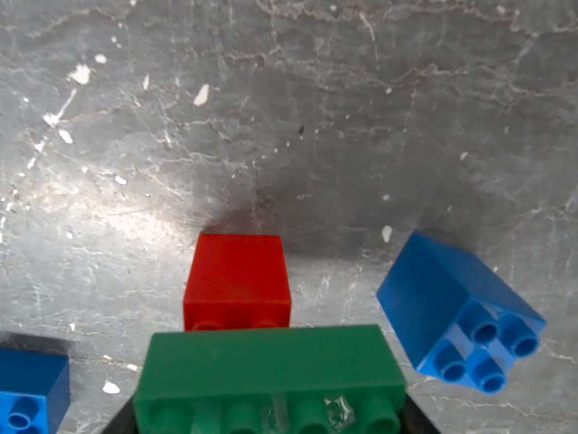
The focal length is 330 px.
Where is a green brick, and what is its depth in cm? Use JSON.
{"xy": [256, 405], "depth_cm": 7.4}
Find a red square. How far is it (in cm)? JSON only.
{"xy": [237, 289], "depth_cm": 10.2}
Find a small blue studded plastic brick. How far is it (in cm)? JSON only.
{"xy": [465, 324], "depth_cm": 10.4}
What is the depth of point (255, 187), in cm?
12.4
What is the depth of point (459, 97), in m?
0.115
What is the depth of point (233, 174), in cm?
12.1
